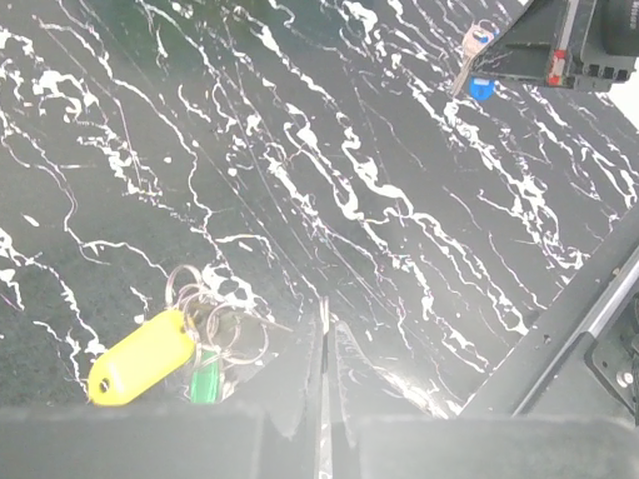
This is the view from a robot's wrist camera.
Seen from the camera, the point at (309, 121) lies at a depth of 17 in.
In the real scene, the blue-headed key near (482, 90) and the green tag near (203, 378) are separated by 12 in, point to point.
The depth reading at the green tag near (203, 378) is 12 in.
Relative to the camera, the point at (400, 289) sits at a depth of 15 in.
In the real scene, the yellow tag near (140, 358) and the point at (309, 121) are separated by 10 in, point to point.
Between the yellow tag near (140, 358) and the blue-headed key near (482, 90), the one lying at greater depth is the blue-headed key.
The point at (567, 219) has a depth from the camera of 20 in.
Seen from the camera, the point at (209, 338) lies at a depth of 13 in.
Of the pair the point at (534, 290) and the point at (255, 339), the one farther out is the point at (534, 290).
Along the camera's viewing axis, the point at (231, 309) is 13 in out.
